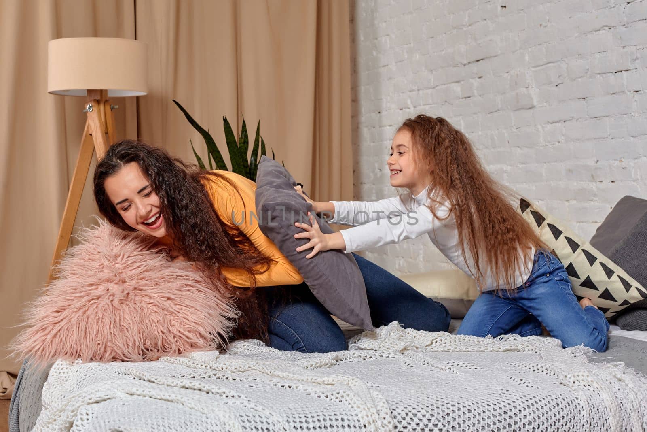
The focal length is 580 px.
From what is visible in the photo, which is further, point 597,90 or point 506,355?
point 597,90

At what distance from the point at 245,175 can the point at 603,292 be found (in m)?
1.57

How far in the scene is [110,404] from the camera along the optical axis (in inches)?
38.0

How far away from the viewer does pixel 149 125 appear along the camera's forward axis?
2967 mm

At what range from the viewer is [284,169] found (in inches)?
64.6

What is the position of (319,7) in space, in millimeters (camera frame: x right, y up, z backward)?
(-26, 1256, -3479)

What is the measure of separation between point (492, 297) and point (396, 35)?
2.03 meters

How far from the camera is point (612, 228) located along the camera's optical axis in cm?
202

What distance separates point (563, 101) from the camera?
2514mm

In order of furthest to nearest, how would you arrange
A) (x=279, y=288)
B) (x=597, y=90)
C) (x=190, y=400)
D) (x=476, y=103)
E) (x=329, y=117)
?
1. (x=329, y=117)
2. (x=476, y=103)
3. (x=597, y=90)
4. (x=279, y=288)
5. (x=190, y=400)

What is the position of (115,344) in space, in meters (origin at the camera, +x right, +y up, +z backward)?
(-0.48, -0.29, -1.32)

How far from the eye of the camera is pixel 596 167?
240cm

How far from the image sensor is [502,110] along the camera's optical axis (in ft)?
9.14

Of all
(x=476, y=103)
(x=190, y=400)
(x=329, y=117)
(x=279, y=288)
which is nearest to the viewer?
(x=190, y=400)

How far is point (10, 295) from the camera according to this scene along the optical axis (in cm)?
264

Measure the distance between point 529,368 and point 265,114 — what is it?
7.78ft

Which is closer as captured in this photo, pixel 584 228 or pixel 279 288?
pixel 279 288

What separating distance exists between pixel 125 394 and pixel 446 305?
135cm

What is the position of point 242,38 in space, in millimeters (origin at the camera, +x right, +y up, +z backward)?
(-456, 995, -3234)

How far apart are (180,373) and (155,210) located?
1.52 feet

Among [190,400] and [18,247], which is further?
[18,247]

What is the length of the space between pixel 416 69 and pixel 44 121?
195 cm

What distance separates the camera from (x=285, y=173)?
5.38 feet
